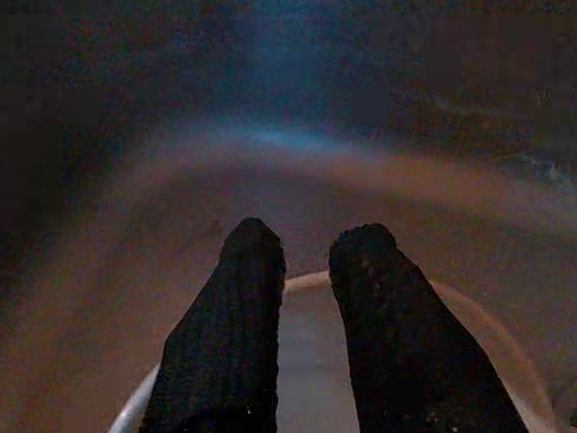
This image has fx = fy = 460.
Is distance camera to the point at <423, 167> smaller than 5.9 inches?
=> no
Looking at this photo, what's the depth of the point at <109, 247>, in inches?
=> I'd say 10.6 inches.
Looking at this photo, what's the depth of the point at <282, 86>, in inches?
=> Around 11.2 inches.
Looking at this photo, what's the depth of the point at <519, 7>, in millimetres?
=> Its depth is about 229 millimetres.
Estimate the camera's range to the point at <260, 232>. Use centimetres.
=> I'd say 9.3 centimetres.
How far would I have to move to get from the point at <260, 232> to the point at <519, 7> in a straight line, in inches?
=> Approximately 8.4 inches.
